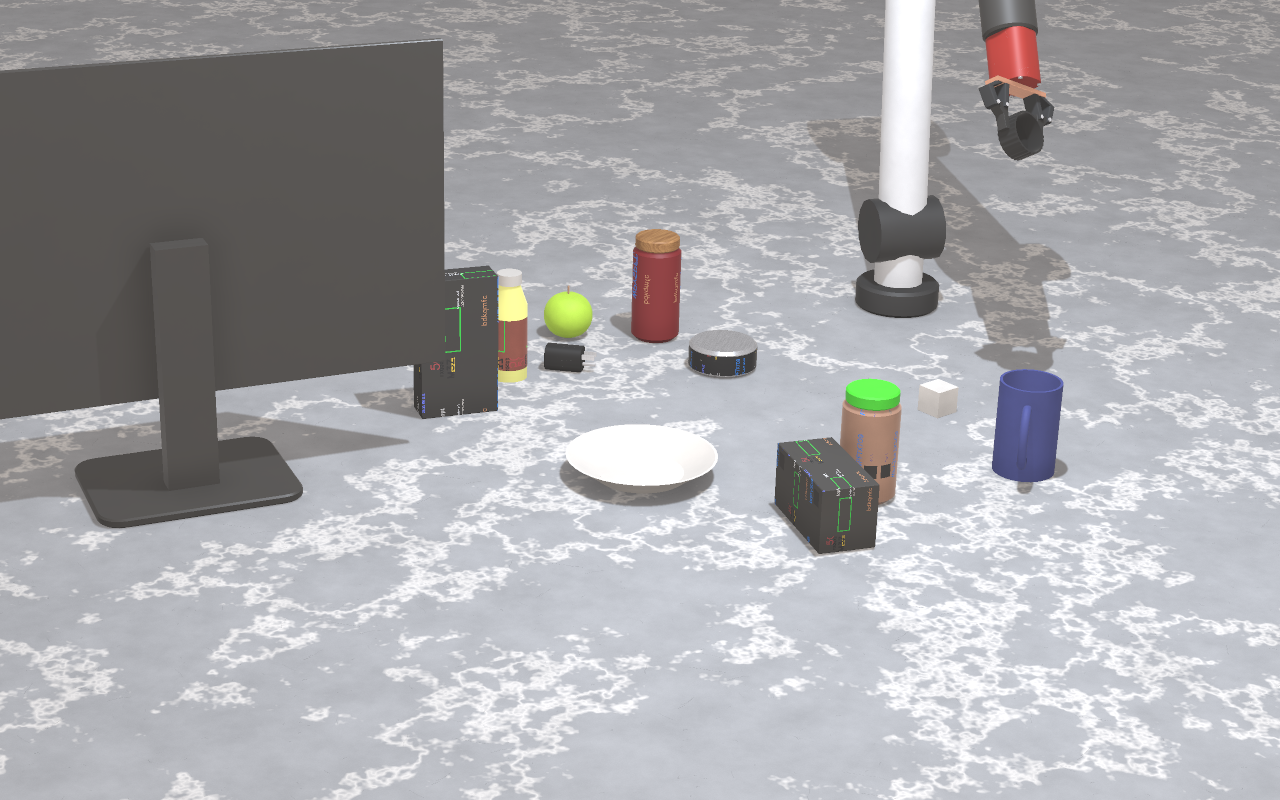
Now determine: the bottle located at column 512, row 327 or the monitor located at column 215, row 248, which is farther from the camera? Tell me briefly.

Farther: the bottle

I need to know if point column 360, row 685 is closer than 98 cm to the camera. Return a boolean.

False

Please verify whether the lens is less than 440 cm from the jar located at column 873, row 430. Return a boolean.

True

